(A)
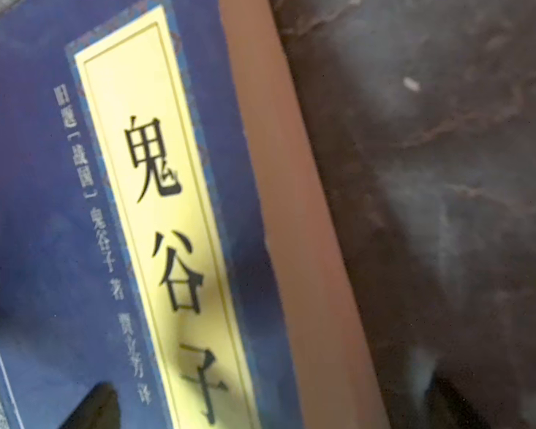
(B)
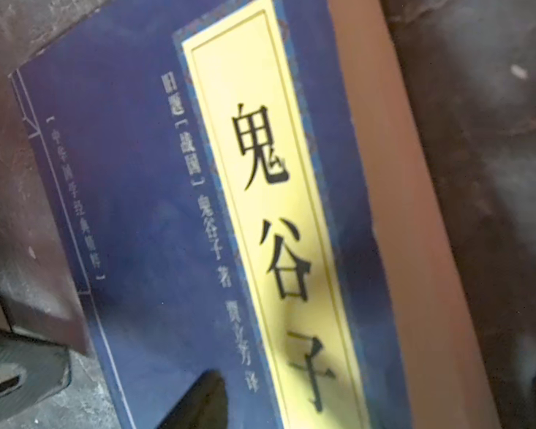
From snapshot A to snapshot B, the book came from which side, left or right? left
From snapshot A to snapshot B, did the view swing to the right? no
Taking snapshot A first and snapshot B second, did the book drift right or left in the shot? right
